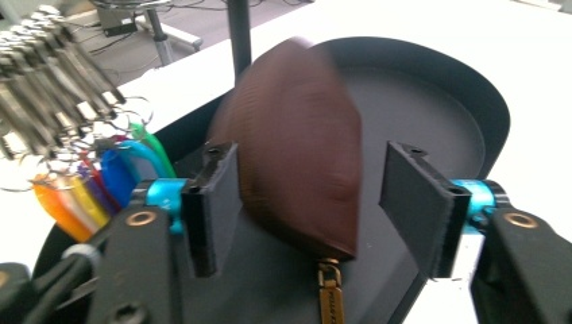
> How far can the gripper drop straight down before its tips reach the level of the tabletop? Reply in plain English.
I'd estimate 58 millimetres.
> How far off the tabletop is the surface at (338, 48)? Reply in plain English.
Its height is 25 millimetres.
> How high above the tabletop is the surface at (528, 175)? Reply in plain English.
Its height is 0 millimetres.
